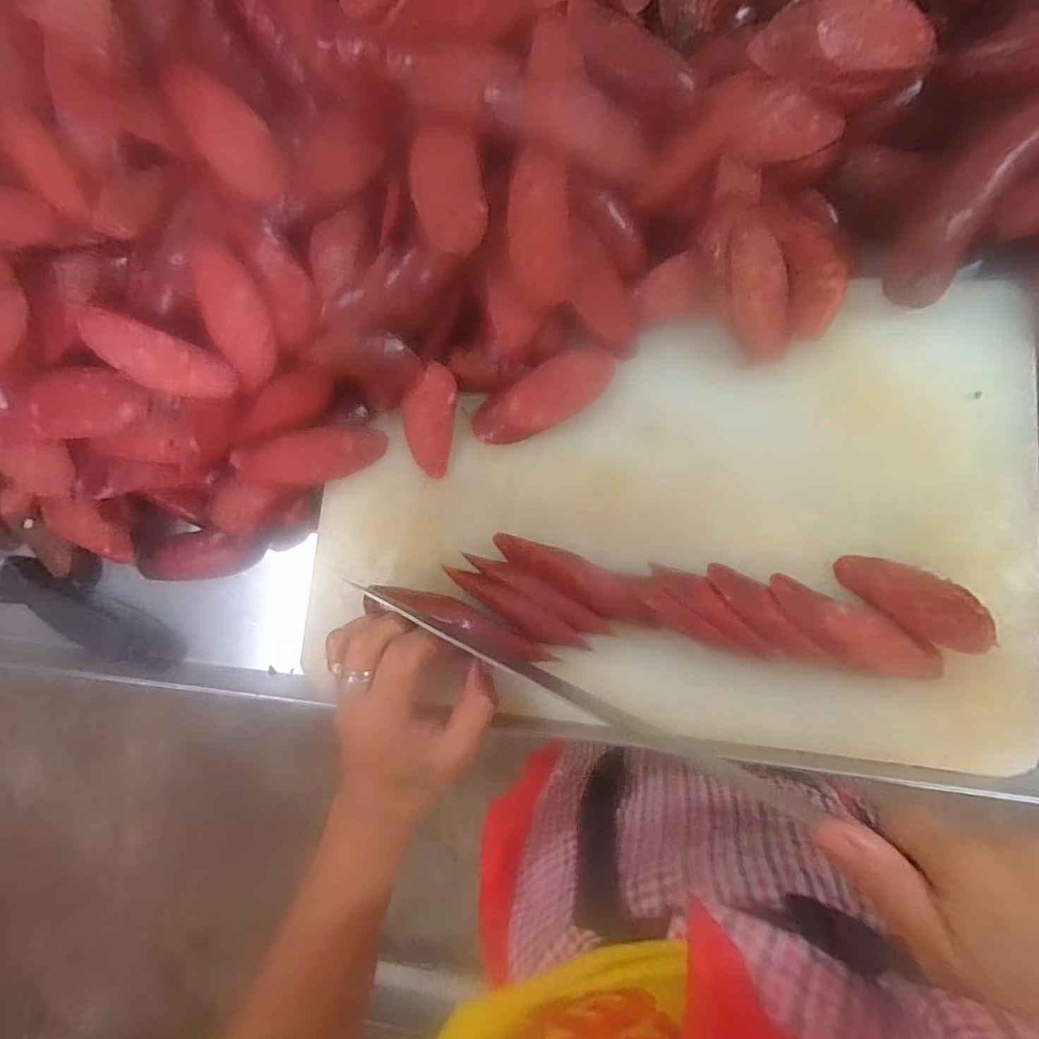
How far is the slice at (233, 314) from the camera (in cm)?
33.8
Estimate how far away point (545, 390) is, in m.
0.358
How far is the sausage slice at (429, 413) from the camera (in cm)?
36.9
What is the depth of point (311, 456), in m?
0.368
